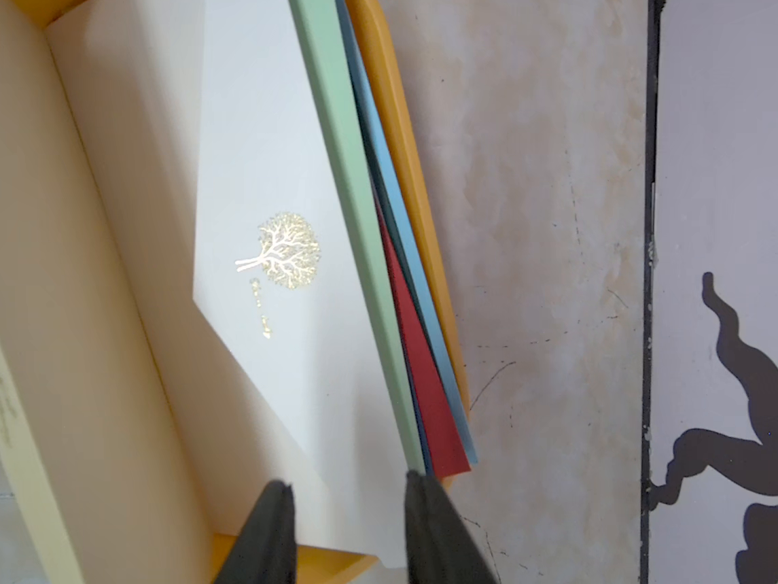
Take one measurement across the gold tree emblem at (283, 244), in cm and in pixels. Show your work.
Actual size ≈ 2.3 cm
Edges: (271, 280), (294, 213)
Size in pixels = √((294 - 271)² + (280 - 213)²) = 71 px
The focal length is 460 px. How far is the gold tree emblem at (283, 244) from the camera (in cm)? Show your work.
Distance from the camera = focal length × actual size / size in pixels = 460 × 2.3 / 71 = 14.9 cm
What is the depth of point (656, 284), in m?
0.395
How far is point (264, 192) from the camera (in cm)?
15.3
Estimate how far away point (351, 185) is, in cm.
16.3
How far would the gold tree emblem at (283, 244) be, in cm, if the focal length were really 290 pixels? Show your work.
Distance from the camera = focal length × actual size / size in pixels = 290 × 2.3 / 71 = 9.4 cm
